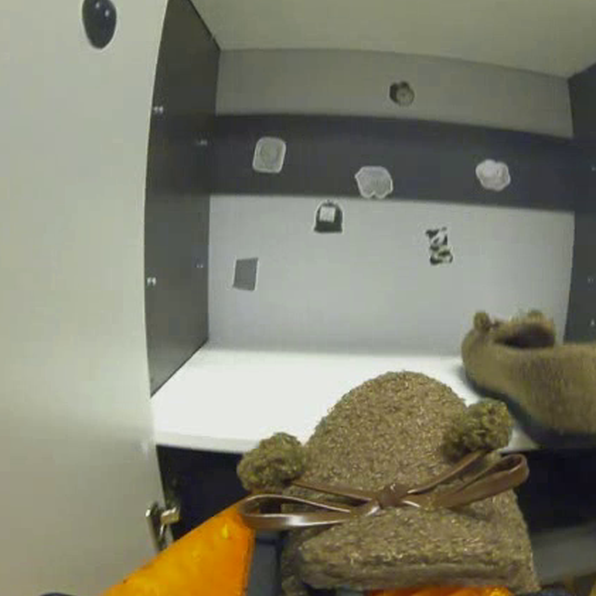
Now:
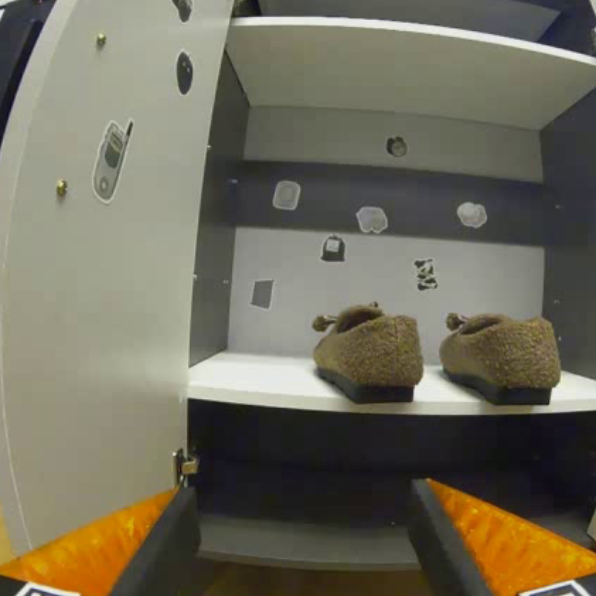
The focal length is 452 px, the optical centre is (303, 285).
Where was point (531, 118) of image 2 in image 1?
[562, 64]
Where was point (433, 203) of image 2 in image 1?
[447, 161]
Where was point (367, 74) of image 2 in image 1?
[365, 6]
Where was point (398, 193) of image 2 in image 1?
[405, 149]
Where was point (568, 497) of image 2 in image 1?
[594, 505]
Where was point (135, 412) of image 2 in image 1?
[85, 507]
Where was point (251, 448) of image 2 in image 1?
hidden
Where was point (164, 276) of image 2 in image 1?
[98, 317]
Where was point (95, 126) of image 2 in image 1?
out of view
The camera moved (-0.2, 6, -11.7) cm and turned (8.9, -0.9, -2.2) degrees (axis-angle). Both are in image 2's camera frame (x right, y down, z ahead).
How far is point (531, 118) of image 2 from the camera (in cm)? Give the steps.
Match in image 1: (562, 64)
Lens distortion: too large to triangulate
Depth ≈ 62.7 cm
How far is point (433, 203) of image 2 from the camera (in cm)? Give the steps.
Match in image 1: (447, 161)
Lens distortion: too large to triangulate
Depth ≈ 68.7 cm
